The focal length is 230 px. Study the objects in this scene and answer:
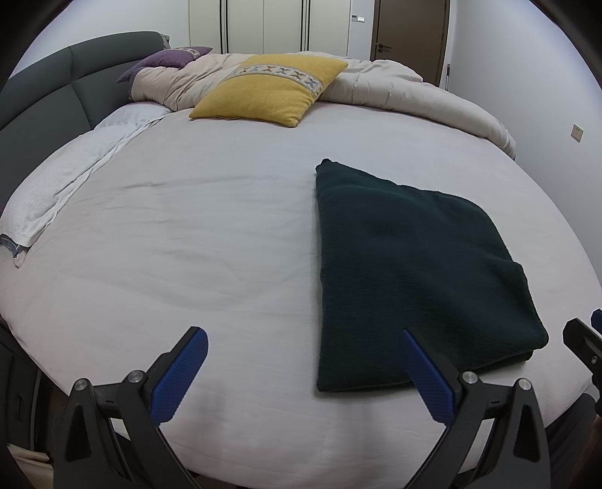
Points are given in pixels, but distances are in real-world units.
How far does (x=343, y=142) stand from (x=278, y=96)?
264mm

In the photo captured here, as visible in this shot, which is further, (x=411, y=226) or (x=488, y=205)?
(x=488, y=205)

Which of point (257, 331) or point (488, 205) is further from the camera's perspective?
point (488, 205)

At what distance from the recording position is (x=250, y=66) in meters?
0.56

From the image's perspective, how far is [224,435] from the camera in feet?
0.41

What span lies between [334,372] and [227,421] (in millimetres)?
89

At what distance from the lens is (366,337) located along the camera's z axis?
0.16 metres

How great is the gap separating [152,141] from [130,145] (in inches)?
4.89

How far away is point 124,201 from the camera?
329mm

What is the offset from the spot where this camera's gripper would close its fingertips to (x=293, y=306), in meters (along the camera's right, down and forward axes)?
(-0.007, 0.007, 0.073)

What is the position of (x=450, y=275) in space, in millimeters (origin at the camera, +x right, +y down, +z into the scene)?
(138, 15, 184)

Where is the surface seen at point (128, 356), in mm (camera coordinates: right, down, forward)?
(-161, 91, 157)

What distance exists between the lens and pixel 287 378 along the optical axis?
160 millimetres

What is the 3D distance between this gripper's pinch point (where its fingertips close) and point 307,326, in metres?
0.06

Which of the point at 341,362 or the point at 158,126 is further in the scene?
the point at 158,126

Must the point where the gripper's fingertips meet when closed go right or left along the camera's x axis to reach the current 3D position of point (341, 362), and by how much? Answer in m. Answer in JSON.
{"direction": "right", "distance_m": 0.029}

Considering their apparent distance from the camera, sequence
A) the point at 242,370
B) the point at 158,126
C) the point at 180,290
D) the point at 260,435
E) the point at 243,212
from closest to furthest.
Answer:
the point at 260,435, the point at 242,370, the point at 180,290, the point at 243,212, the point at 158,126

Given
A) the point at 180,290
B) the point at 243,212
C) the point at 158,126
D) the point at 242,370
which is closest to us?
the point at 242,370

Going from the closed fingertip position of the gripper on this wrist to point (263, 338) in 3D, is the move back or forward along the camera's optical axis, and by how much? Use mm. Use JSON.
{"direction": "forward", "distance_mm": 51}

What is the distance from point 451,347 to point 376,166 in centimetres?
34.0

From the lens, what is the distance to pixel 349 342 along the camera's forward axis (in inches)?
6.37

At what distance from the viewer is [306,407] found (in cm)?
14.5

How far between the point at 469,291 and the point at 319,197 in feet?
0.64

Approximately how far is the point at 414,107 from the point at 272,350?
36.29 inches

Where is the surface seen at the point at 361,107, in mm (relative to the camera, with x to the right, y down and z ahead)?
(222, -561, 701)

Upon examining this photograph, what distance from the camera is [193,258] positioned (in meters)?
0.24

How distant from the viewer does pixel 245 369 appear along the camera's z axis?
0.536 feet
